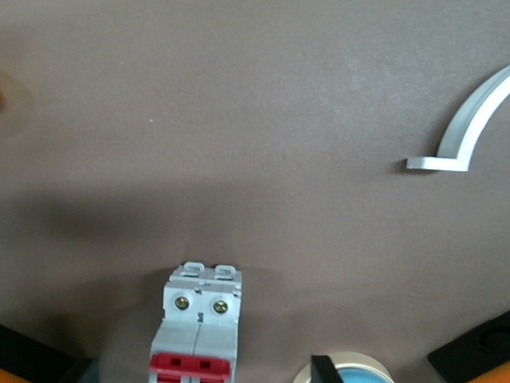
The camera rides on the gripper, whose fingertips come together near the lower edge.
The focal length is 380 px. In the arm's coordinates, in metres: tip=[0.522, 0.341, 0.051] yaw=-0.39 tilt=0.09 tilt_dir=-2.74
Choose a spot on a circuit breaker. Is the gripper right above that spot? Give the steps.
Circuit breaker: pixel (195, 358)
Spot straight below the gripper: (204, 364)
Gap right in the image ≈ -0.002 m
Gap up in the image ≈ 0.010 m
Image right, in the arm's axes = (cos(yaw), sin(yaw)) = (cos(-0.39), sin(-0.39)) = (0.925, -0.380)
Image up, in the arm's axes = (-sin(yaw), cos(yaw)) = (0.380, 0.925)
Move = gap right × image right + gap up × image up = -0.002 × (0.925, -0.380) + 0.010 × (0.380, 0.925) = (0.002, 0.010) m
New position = tip + move = (0.522, 0.341) + (0.002, 0.010) = (0.524, 0.351) m
Length of the move = √(0.002² + 0.010²) = 0.010 m
Lined up (within 0.02 m)? 0.010 < 0.02, so yes
